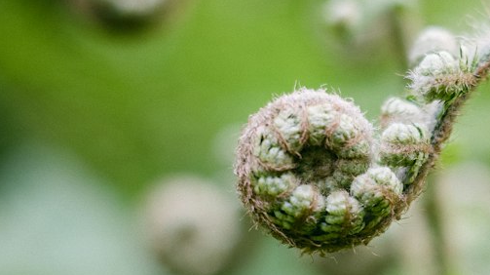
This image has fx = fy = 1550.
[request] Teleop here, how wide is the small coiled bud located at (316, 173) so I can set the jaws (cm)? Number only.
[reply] 2.4
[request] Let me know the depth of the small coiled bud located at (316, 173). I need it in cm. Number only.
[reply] 21.9
